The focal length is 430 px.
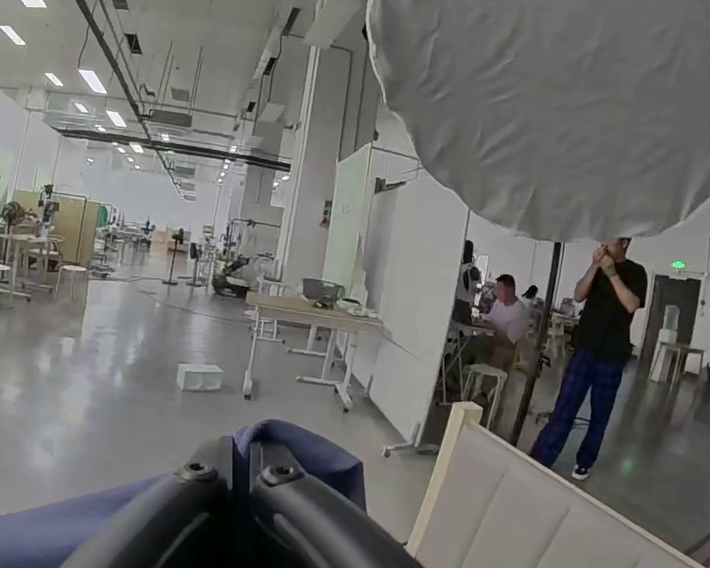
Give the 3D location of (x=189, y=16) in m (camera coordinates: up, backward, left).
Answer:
(4.306, -5.613, 2.430)

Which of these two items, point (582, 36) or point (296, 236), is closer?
point (582, 36)

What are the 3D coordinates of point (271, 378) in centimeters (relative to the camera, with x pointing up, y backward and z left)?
(-81.9, -359.3, 69.0)

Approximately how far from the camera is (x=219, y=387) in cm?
310.1

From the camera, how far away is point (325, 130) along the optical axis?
5.813 meters

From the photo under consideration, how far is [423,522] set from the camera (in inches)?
36.22

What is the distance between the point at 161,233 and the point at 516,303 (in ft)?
18.159

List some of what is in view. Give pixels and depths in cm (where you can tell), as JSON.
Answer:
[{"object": "padded headboard", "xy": [579, 562]}, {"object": "round diffuser", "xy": [565, 39], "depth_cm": 66.1}]

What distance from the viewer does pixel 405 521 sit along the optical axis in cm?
185.0

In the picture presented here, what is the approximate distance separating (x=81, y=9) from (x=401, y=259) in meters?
4.592

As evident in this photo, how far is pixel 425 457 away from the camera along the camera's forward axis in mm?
2614

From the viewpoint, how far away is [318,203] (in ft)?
19.041

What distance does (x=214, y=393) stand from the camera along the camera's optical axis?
299.6 cm

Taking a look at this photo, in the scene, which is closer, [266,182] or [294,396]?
[294,396]

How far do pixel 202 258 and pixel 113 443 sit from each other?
17.011ft

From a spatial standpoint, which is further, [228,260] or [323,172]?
[228,260]

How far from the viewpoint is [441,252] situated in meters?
2.721

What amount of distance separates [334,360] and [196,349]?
1409mm
